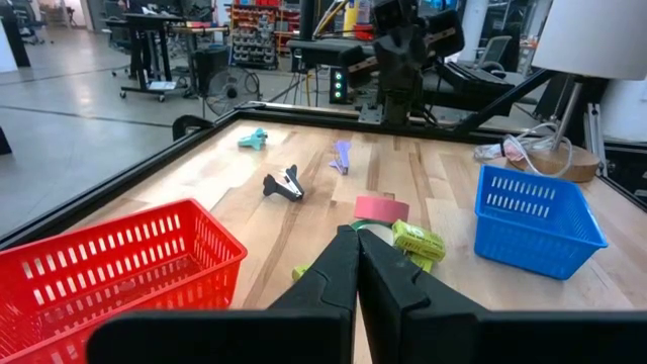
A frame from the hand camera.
* **lateral gap from the fingertips to the pink tape roll at pixel (x=378, y=208):** 1.8 inches to the right
* **approach-axis distance from the gripper tips to the pink tape roll at pixel (x=378, y=208):** 8.8 inches
